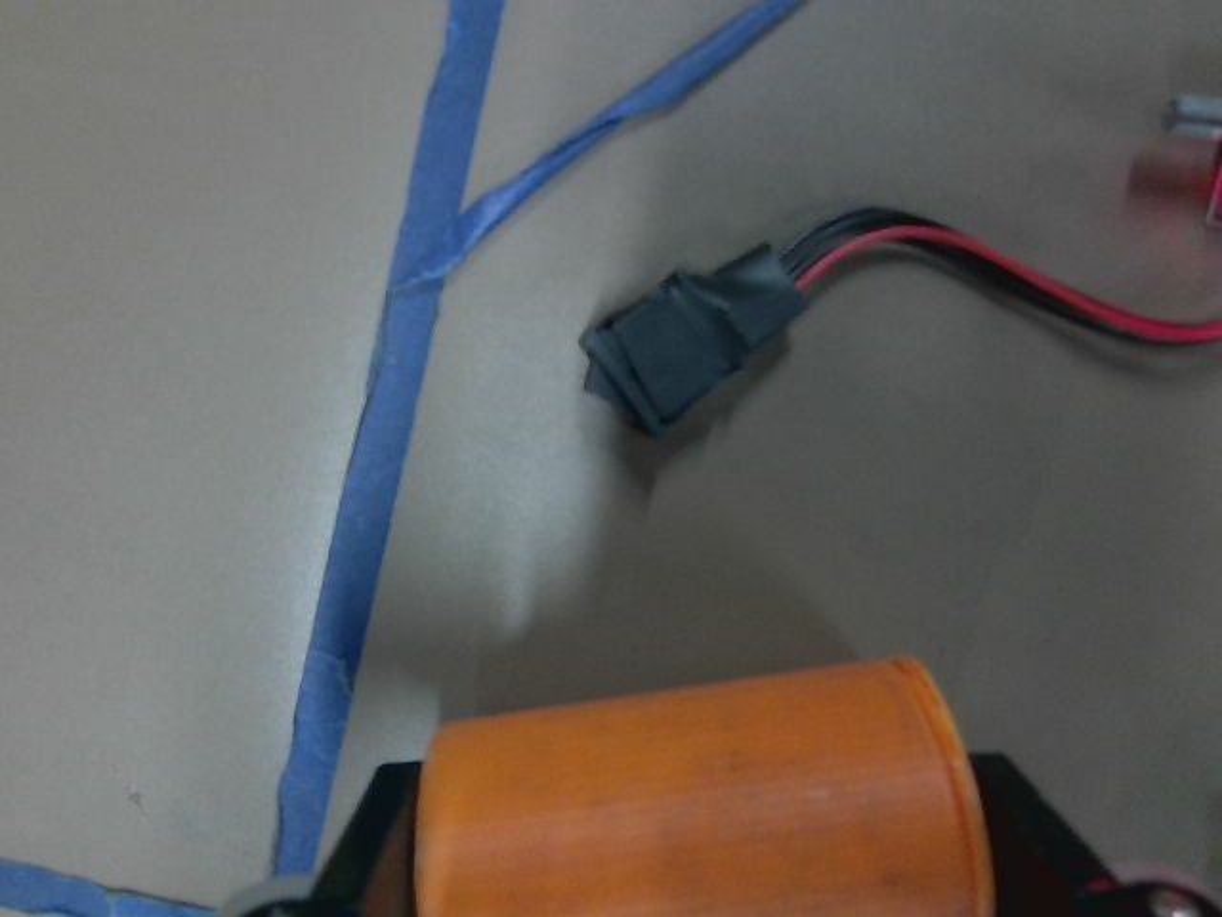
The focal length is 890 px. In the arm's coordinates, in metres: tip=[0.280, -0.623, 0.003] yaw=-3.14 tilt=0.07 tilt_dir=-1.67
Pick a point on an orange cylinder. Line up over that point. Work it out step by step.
Orange cylinder: at (808, 791)
Where the gripper would land: (685, 779)
Error right in the image ~ 0.015 m
Error up in the image ~ 0.012 m
Image right, in the arm's axes = (cos(yaw), sin(yaw)) = (cos(-3.14), sin(-3.14)) = (-1.000, -0.002)
Image up, in the arm's axes = (-sin(yaw), cos(yaw)) = (0.002, -1.000)
Move = error right * image right + error up * image up = 0.015 * (-1.000, -0.002) + 0.012 * (0.002, -1.000) = (-0.015, -0.012) m
Goal = tip + move = (0.280, -0.623) + (-0.015, -0.012) = (0.265, -0.635) m
Length of the move = sqrt((-0.015)**2 + (-0.012)**2) = 0.019 m
Lined up before the move (within 0.02 m)? 0.019 < 0.02, so yes
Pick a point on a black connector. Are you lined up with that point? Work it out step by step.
Black connector: at (663, 352)
Where the gripper would land: (685, 779)
Error right in the image ~ -0.003 m
Error up in the image ~ 0.076 m
Image right, in the arm's axes = (cos(yaw), sin(yaw)) = (cos(-3.14), sin(-3.14)) = (-1.000, -0.002)
Image up, in the arm's axes = (-sin(yaw), cos(yaw)) = (0.002, -1.000)
Move = error right * image right + error up * image up = -0.003 * (-1.000, -0.002) + 0.076 * (0.002, -1.000) = (0.003, -0.076) m
Goal = tip + move = (0.280, -0.623) + (0.003, -0.076) = (0.283, -0.699) m
Length of the move = sqrt(0.003**2 + (-0.076)**2) = 0.076 m
Lined up (within 0.02 m)? 0.076 >= 0.02, so no
